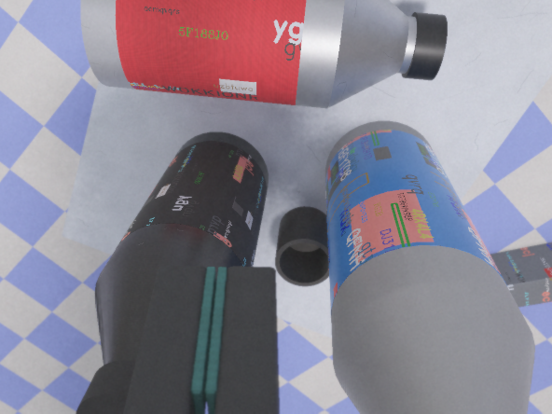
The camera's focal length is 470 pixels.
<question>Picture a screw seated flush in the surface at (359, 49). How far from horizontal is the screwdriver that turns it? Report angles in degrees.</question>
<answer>57</answer>
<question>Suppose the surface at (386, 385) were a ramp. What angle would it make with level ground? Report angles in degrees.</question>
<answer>64</answer>
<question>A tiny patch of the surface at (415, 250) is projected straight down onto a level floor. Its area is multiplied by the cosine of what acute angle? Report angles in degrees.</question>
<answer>89</answer>
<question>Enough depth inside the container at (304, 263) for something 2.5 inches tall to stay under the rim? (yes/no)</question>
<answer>no</answer>
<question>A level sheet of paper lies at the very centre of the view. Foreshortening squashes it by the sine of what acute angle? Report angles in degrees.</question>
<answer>60</answer>
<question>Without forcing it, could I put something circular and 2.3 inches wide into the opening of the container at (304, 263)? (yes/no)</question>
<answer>no</answer>
